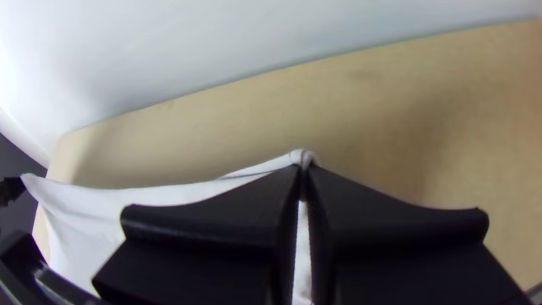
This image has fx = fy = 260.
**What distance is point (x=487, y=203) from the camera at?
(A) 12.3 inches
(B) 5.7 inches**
(B)

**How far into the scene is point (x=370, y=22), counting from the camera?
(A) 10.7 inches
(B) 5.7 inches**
(A)

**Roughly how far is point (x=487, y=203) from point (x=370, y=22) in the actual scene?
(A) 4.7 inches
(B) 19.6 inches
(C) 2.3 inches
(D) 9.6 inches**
(D)

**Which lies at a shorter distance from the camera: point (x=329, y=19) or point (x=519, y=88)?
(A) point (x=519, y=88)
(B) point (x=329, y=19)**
(A)

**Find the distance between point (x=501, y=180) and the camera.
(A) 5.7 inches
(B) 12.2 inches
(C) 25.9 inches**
(A)

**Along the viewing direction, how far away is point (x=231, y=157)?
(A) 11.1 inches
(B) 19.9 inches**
(A)

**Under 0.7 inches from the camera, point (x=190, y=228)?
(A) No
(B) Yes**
(A)

